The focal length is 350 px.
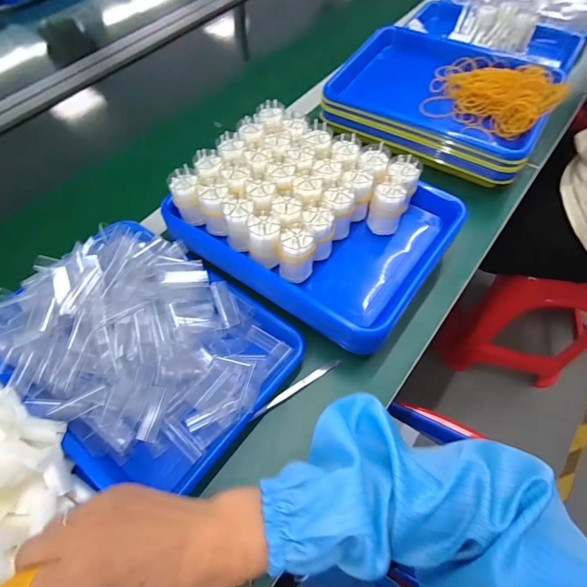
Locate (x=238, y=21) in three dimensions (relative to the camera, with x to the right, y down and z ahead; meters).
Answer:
(-0.239, -1.137, 1.658)

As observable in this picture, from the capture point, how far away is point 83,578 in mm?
161

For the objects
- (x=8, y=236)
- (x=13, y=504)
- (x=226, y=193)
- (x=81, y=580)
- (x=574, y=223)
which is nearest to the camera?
(x=81, y=580)

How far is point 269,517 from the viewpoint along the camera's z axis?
20.6 centimetres

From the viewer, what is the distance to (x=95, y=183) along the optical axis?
1.103m

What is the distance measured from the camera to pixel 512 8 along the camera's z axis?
80.6 centimetres

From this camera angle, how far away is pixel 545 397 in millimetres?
1099

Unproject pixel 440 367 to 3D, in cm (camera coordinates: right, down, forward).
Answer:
(50.1, 26.2, 120.1)

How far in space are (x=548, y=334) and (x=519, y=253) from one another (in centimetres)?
52.1

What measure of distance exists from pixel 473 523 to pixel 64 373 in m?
0.388

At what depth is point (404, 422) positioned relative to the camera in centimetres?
59.6

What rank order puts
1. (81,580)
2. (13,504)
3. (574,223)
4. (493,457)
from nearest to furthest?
(81,580), (493,457), (13,504), (574,223)

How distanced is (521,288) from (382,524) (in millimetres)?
994

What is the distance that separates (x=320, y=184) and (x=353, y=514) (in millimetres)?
364

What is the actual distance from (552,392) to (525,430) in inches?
5.73

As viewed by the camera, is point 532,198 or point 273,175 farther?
point 532,198

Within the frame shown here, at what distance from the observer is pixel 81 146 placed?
42.76 inches

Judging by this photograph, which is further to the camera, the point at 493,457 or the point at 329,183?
the point at 329,183

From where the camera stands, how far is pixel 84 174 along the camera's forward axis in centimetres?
107.9

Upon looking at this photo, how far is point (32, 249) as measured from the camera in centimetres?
95.0

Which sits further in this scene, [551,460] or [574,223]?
[551,460]

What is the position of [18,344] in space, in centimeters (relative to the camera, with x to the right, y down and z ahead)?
(-28.2, 5.4, 35.2)

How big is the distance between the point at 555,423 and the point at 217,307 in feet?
3.894
